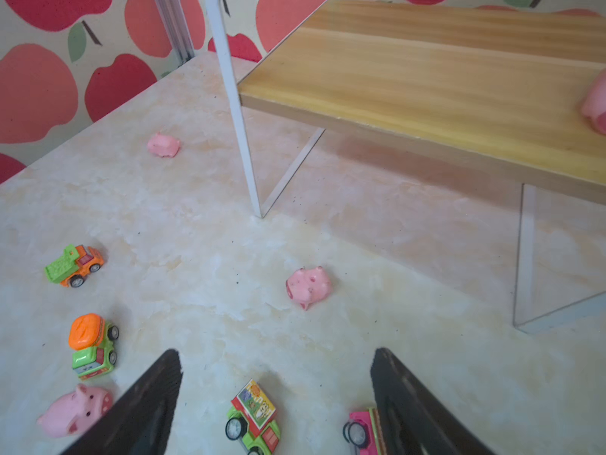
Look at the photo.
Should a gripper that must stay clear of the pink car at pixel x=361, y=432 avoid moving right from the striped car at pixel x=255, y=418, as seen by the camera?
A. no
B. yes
B.
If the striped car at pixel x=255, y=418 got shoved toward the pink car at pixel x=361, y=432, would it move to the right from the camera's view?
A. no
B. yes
B.
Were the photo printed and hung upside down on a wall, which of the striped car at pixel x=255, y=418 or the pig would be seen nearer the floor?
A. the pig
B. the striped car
A.
